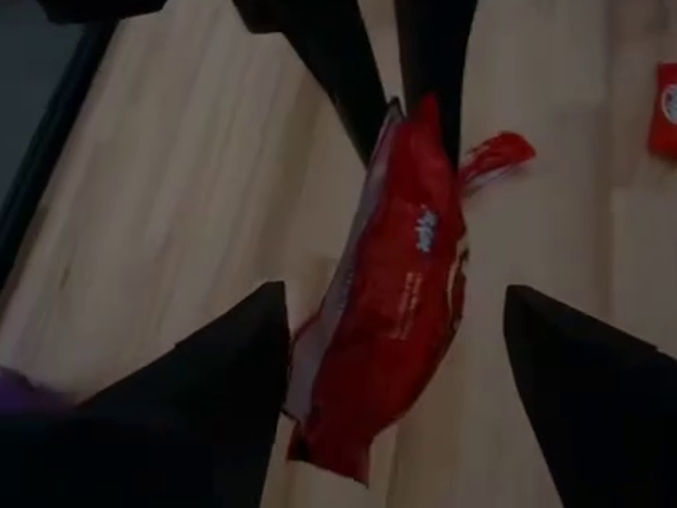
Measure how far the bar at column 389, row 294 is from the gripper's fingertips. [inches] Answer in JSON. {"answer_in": 0.2}
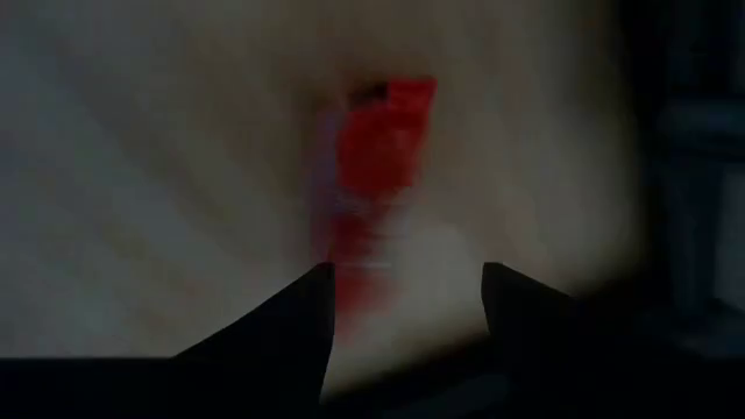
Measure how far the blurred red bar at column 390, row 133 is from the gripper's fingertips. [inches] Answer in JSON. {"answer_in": 1.6}
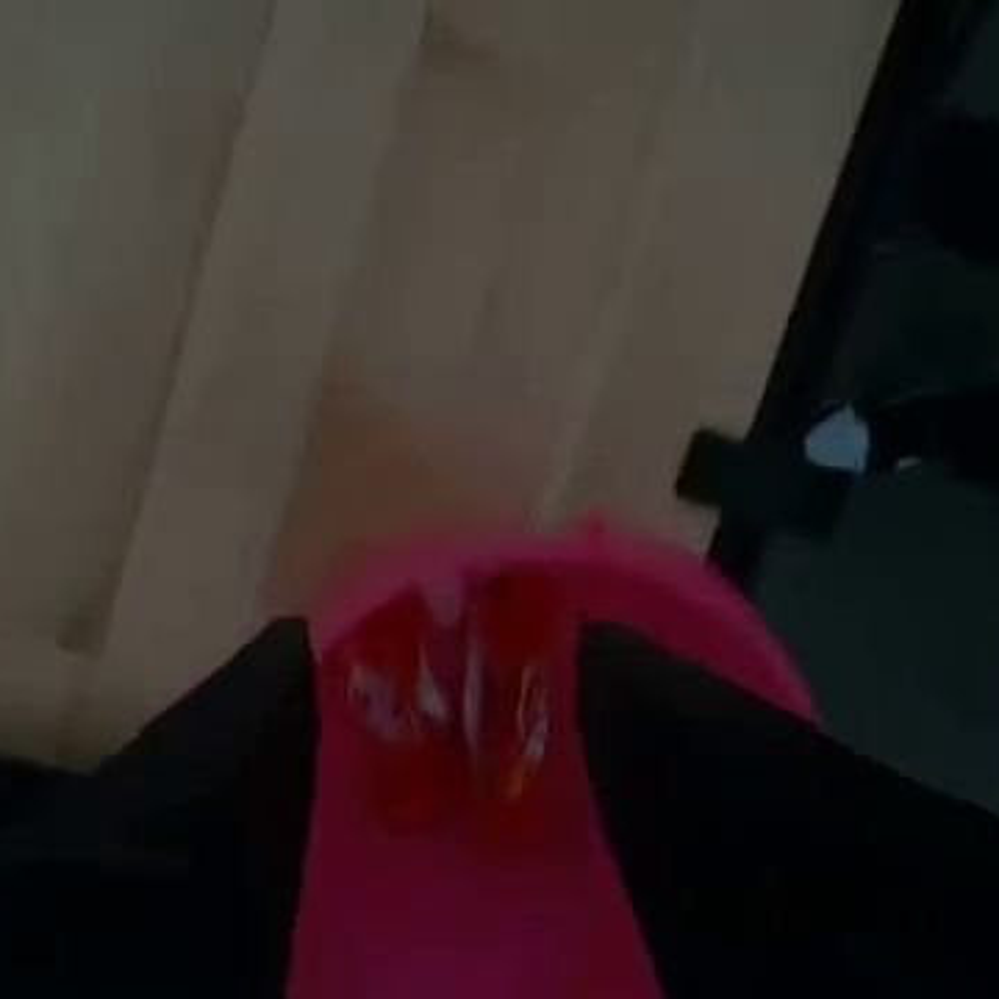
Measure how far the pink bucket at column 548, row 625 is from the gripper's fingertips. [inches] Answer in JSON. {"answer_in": 8.1}
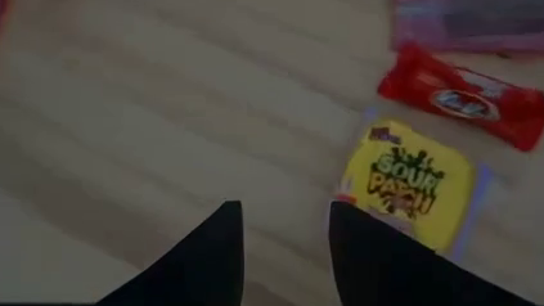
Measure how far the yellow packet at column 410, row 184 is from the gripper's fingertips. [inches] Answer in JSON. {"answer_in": 5.7}
